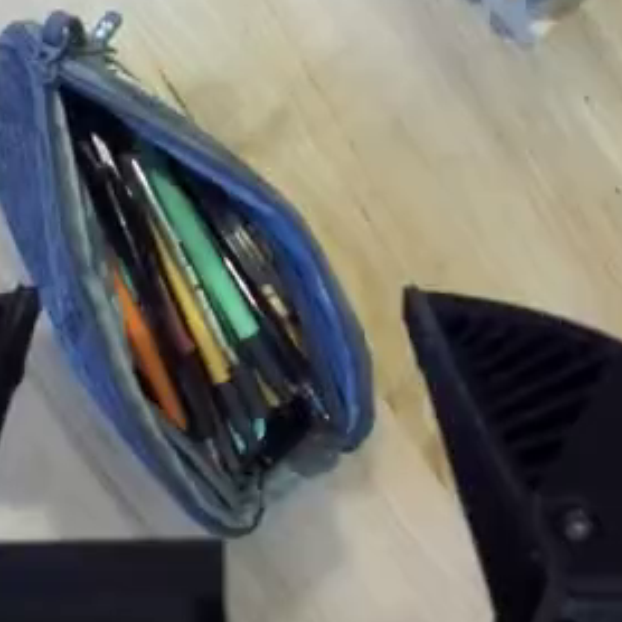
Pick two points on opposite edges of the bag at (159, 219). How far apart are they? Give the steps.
True span ≈ 22.0 cm
Edge pixels: (74, 17), (273, 491)
Apparent span = √((273 − 74)² + (491 − 17)²) = 514 px
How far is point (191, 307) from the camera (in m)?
0.362
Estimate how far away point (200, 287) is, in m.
0.362
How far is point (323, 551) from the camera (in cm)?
40.4
